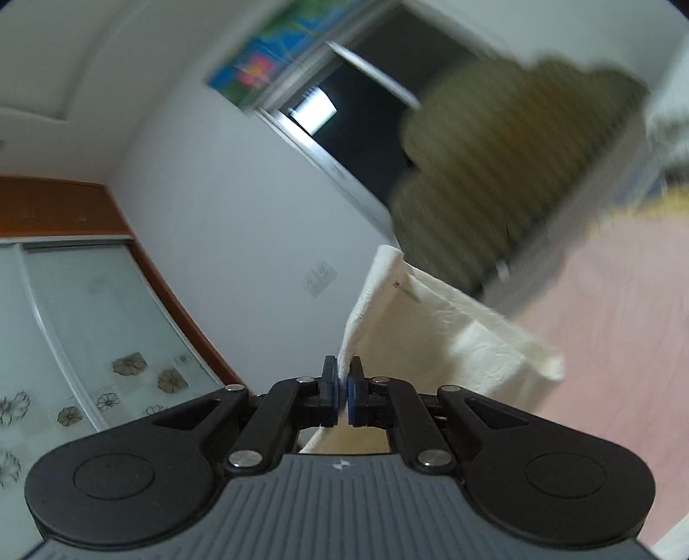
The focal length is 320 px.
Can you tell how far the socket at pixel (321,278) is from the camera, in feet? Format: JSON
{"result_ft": 4.9}
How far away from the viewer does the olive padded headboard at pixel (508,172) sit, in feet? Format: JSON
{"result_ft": 3.5}
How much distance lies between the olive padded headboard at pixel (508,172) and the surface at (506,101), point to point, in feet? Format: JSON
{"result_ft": 1.0}
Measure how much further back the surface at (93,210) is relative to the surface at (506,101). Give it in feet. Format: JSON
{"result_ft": 2.0}
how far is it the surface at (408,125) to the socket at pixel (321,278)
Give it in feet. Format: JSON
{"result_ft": 2.6}
